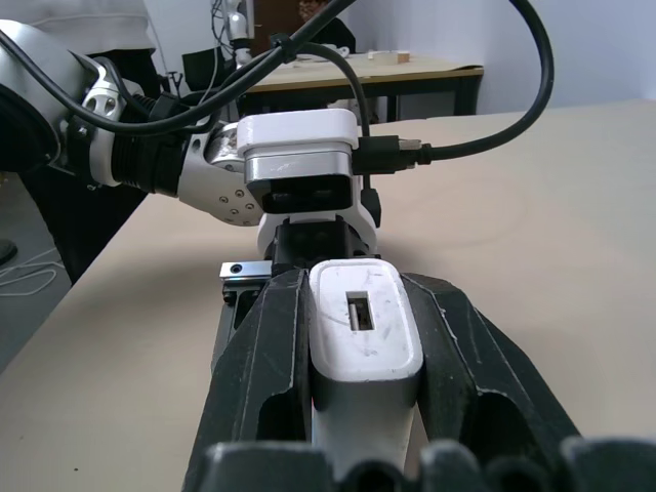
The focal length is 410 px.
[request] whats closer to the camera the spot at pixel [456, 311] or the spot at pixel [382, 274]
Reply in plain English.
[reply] Closer: the spot at pixel [456, 311]
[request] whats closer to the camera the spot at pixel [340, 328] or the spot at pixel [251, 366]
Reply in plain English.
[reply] Closer: the spot at pixel [251, 366]
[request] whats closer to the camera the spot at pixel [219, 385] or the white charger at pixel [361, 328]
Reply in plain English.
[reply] Closer: the spot at pixel [219, 385]
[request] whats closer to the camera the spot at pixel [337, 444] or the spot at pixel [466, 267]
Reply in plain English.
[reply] Closer: the spot at pixel [337, 444]
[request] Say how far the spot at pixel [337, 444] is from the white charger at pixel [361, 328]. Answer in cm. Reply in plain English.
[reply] I'd say 2.5 centimetres.
